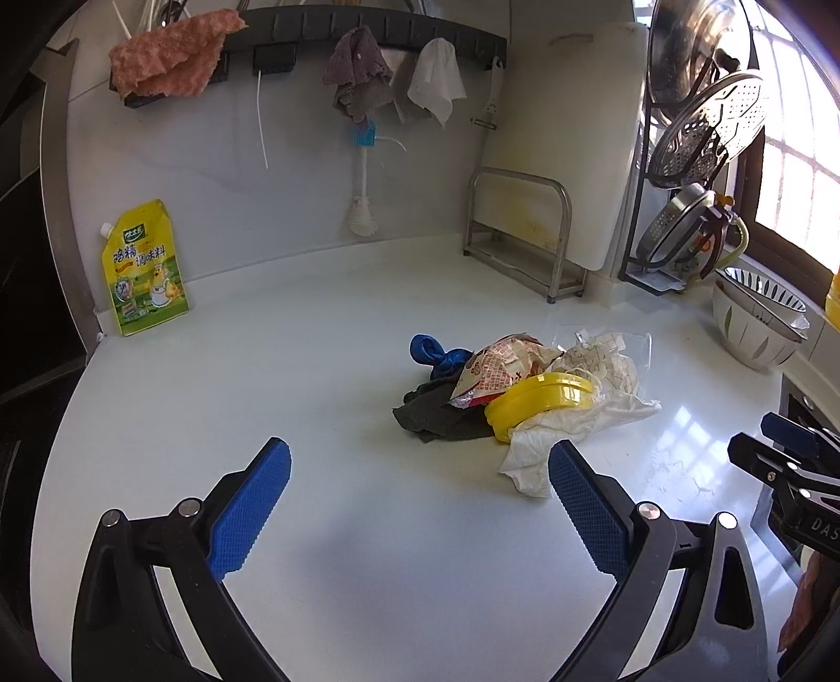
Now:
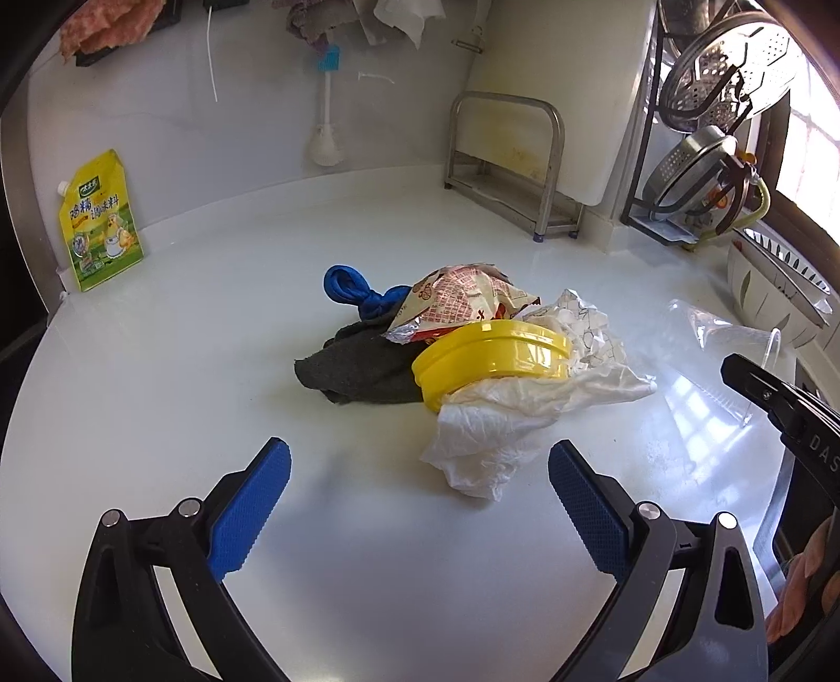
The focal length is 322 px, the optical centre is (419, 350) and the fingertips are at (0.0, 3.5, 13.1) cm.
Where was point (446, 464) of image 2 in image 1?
[516, 473]
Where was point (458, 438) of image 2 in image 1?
[525, 452]
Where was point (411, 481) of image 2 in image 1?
[481, 494]
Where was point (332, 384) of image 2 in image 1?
[427, 425]
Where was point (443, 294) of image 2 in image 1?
[488, 367]
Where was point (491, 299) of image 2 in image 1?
[526, 360]
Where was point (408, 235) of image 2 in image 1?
[444, 302]
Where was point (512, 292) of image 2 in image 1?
[542, 351]
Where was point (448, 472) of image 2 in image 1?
[517, 479]
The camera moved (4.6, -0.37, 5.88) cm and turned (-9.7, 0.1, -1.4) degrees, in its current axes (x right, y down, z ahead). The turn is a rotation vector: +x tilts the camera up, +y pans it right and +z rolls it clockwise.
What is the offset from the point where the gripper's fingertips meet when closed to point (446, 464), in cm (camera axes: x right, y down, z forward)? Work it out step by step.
Same point in image 1: (516, 473)
Lens distortion: too large to triangulate
Depth by eye ≈ 14.0 cm
Right of the camera ≈ 1.2 cm
Down from the camera ≈ 5.2 cm
From the fingertips = (right, down, depth) − fingertips = (1.2, 5.2, 14.0) − (0.0, 3.5, 13.1) = (1.2, 1.7, 0.9) cm
Would the fingertips close on that exact spot? no
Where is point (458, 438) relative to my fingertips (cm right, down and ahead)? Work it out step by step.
Same point in image 1: (525, 452)
Lens distortion: too large to triangulate
Depth by eye ≈ 12.9 cm
Right of the camera = (x − centre x) × depth / focal length = (458 − 419) × 12.9 / 322 = 1.6 cm
Down from the camera = (y − centre y) × depth / focal length = (438 − 350) × 12.9 / 322 = 3.5 cm
From the fingertips = (right, down, depth) − fingertips = (1.6, 3.5, 12.9) − (0.0, 3.5, 13.1) = (1.6, 0.0, -0.2) cm
Would the fingertips close on that exact spot? yes
